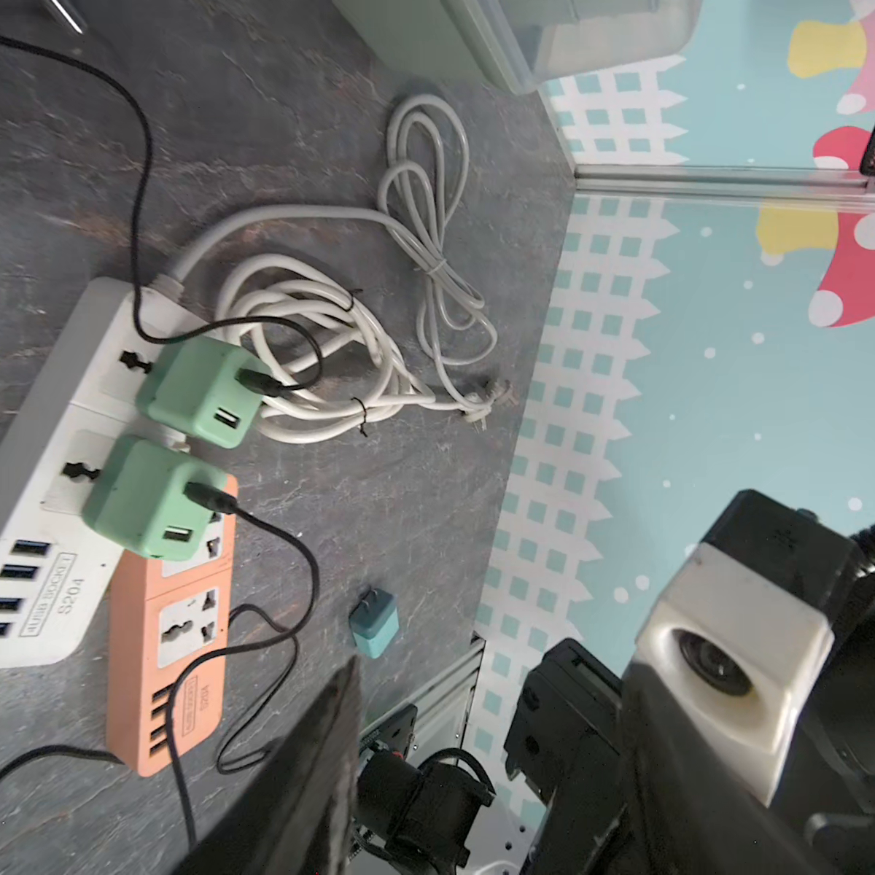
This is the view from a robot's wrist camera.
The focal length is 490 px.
**Planning a pinch grasp on the green adapter near (138, 508): how wide is it?**
A grasp on the green adapter near (138, 508) requires a jaw opening of about 2.0in.

**Compute the depth of the green adapter near (138, 508) in camera coordinates.**
From the viewpoint of this photo, the green adapter near (138, 508) is 7.9in away.

